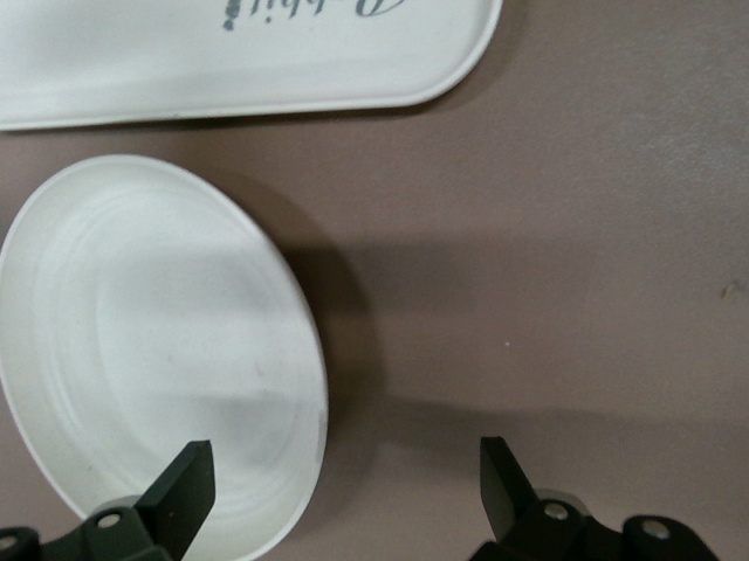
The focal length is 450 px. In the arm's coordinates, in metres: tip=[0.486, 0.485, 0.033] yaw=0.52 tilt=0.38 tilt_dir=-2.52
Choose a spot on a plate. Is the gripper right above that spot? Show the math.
Plate: pixel (157, 326)
Spot straight below the gripper: (381, 408)
Error right in the image ≈ -0.109 m
Error up in the image ≈ 0.031 m
Image right, in the arm's axes = (cos(yaw), sin(yaw)) = (cos(0.52), sin(0.52)) = (0.868, 0.497)
Image up, in the arm's axes = (-sin(yaw), cos(yaw)) = (-0.497, 0.868)
Move = error right · image right + error up · image up = -0.109 · (0.868, 0.497) + 0.031 · (-0.497, 0.868) = (-0.110, -0.027) m
Target = tip + move = (0.486, 0.485) + (-0.110, -0.027) = (0.376, 0.458) m
Length of the move = √((-0.110)² + (-0.027)²) = 0.113 m
Lined up (within 0.02 m)? 0.113 ≥ 0.02, so no
